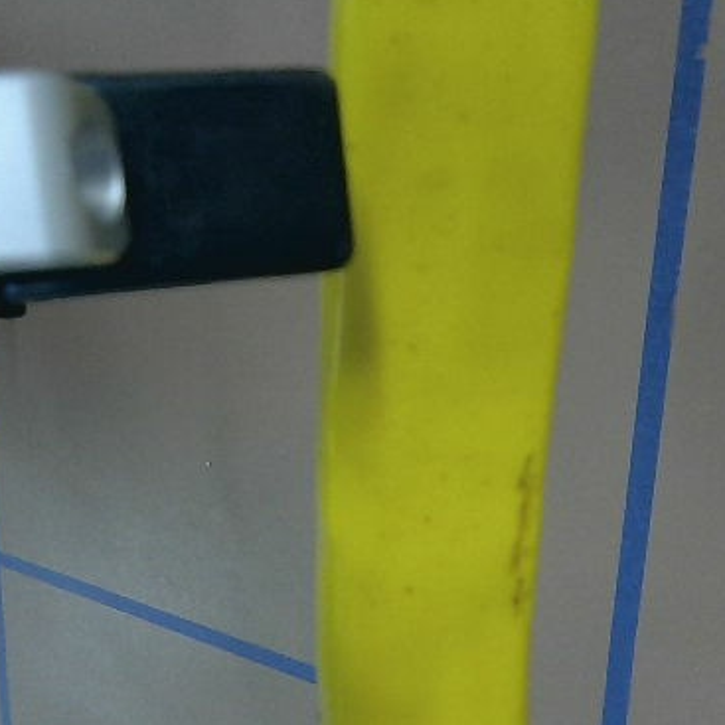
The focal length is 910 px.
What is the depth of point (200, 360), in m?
0.457
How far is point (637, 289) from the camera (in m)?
0.337
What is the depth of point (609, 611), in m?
0.369
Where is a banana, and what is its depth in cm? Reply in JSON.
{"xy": [465, 6], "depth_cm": 10.3}
